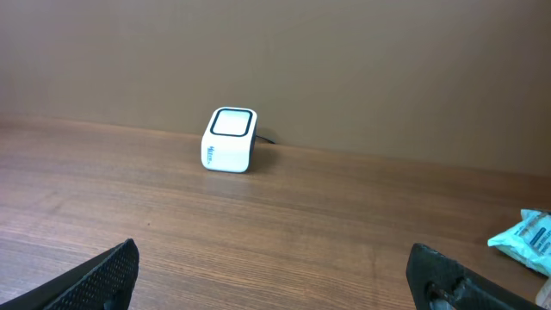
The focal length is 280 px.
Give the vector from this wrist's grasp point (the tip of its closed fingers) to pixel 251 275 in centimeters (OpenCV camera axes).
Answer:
(-2.3, 10.2, 21.7)

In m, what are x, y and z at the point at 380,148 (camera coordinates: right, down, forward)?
(0.234, -0.012, 0.608)

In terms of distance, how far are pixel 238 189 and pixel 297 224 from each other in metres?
0.124

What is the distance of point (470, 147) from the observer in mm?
569

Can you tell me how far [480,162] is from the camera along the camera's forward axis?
579mm

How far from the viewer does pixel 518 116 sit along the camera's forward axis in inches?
20.60

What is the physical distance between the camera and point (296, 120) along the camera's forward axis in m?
0.614

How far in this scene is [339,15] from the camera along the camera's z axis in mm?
511

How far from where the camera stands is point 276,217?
40.7 centimetres

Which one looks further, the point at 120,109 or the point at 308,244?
the point at 120,109

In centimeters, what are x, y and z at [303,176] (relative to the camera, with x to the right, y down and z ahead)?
(5.6, 4.1, 51.8)

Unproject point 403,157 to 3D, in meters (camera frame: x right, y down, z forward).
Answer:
(0.285, 0.007, 0.608)

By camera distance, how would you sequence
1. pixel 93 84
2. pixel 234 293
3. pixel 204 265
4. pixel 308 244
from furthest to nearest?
pixel 93 84 > pixel 308 244 > pixel 204 265 > pixel 234 293

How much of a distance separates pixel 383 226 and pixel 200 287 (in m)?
0.262

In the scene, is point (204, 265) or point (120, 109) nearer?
point (204, 265)

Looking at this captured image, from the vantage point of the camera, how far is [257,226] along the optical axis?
0.388m

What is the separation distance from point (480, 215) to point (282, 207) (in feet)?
1.026

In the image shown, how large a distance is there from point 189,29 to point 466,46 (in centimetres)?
52.4

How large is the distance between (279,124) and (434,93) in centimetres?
31.5

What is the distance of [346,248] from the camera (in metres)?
0.359

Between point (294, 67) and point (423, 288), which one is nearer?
point (423, 288)

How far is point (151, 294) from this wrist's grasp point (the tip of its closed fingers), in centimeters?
25.1

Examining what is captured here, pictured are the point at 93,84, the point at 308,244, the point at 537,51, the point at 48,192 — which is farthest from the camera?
the point at 93,84

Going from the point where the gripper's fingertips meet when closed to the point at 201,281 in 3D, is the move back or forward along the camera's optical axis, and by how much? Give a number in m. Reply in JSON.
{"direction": "forward", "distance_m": 0.208}

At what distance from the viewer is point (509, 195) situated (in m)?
0.492

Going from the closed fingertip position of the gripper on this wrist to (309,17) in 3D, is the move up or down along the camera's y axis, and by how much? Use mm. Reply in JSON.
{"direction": "up", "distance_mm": 290}

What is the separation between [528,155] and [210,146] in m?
0.624
